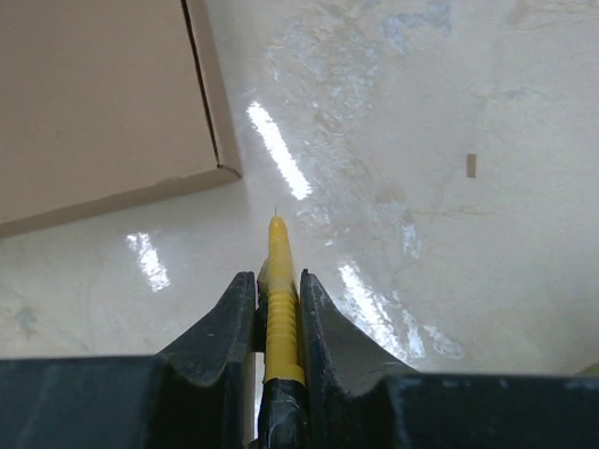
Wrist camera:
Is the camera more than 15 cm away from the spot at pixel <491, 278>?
yes
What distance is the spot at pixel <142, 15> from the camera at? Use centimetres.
27.5 cm
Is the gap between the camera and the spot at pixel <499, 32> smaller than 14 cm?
no
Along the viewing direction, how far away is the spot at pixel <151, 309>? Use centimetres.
32.3 cm
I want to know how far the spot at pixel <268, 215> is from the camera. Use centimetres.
33.0 cm
